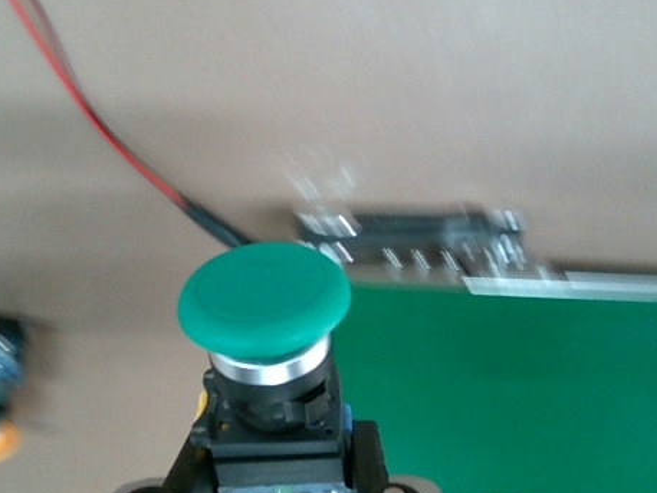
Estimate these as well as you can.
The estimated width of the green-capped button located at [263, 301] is 4.0 centimetres.
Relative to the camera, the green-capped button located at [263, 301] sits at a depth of 12.5 centimetres.
